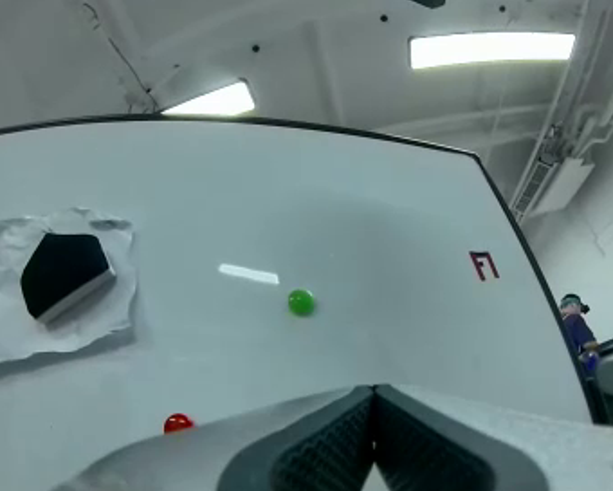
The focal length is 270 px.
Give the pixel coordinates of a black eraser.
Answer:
(71, 277)

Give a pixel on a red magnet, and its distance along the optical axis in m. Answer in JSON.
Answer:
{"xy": [175, 423], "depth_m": 0.237}

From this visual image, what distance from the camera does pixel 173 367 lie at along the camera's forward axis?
0.273 m

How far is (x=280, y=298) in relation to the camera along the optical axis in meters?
0.330

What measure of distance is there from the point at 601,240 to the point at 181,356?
4133 mm

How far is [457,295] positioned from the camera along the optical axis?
0.360m

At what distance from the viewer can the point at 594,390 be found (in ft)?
0.893

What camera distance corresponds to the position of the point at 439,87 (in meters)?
2.210

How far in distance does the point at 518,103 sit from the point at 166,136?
3.266 metres

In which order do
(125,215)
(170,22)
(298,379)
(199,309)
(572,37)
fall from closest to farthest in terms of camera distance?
(298,379)
(199,309)
(125,215)
(572,37)
(170,22)

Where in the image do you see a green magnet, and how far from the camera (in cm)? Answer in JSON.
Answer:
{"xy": [300, 305], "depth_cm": 31.8}

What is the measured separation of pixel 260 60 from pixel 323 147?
2235 mm

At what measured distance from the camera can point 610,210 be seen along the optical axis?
1963 mm

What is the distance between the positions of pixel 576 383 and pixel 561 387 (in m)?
0.044

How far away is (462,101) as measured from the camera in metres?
2.286

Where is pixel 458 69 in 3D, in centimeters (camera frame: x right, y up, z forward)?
(135.7, 168.2, 202.1)

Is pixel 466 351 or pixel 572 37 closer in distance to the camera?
pixel 466 351

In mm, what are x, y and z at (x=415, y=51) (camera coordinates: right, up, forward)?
(591, 1151, 1305)

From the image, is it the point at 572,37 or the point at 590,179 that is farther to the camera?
the point at 590,179

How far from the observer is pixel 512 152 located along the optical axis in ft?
8.676
